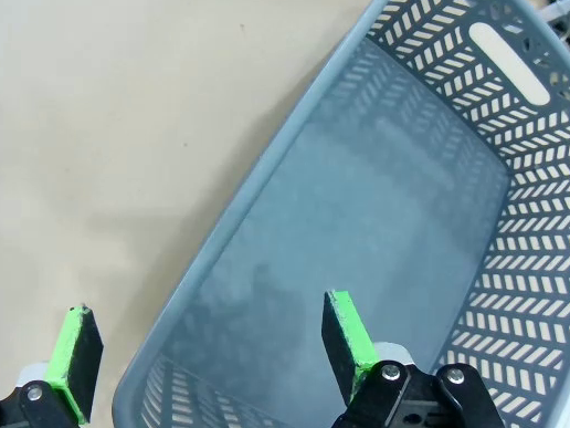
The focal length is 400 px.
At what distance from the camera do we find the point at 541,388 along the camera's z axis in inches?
7.50

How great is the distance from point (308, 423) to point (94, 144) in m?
0.23

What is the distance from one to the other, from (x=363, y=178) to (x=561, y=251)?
0.16 meters

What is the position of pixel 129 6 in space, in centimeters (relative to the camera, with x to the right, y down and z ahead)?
(-10.8, -14.4, 23.8)

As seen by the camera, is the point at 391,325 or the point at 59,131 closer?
the point at 59,131

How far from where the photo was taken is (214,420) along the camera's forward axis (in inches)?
7.06

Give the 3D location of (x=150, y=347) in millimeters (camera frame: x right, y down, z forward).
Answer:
(-41, 41, 114)

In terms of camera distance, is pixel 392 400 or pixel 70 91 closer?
pixel 392 400

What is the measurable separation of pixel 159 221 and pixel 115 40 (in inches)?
4.96

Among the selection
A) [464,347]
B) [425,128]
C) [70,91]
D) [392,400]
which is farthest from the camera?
[425,128]

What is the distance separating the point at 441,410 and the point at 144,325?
0.19 m

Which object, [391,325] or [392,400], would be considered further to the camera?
[391,325]

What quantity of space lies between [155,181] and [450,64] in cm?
22.8

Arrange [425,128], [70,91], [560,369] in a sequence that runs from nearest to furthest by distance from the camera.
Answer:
[560,369] → [70,91] → [425,128]

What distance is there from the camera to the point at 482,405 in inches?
3.16

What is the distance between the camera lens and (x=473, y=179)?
0.31m

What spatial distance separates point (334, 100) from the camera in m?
0.28

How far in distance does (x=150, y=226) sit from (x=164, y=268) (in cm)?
2.7

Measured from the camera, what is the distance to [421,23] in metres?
0.25

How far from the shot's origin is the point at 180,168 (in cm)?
24.2

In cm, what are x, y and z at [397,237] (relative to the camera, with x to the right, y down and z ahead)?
(8.1, 1.7, 28.3)

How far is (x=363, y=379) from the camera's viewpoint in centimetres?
9.5

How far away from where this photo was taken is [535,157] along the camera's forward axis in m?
0.29
